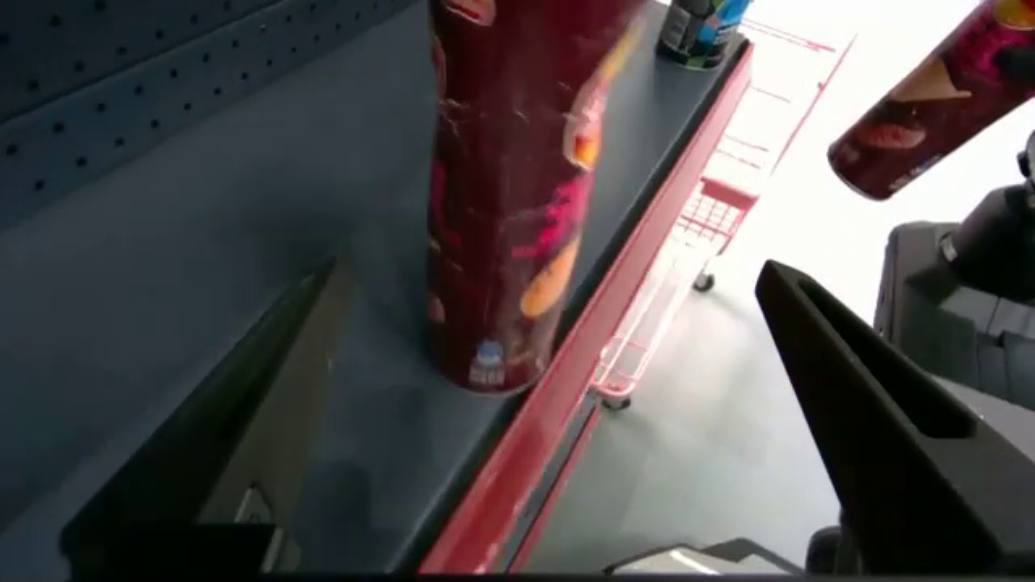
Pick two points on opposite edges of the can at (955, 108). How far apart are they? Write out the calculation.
Physical span ≈ 6.4 cm
Endpoints: (917, 68), (978, 132)
Apparent span = √((978 − 917)² + (132 − 68)²) = 88 px
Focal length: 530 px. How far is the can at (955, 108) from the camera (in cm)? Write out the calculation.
Depth = focal length × physical span ÷ apparent span = 530 × 6.4 ÷ 88 = 38.5 cm
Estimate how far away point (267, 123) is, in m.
0.38
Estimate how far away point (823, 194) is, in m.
2.06
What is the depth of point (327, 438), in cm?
24.5
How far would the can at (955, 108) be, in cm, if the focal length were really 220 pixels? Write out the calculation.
Depth = focal length × physical span ÷ apparent span = 220 × 6.4 ÷ 88 = 16.0 cm
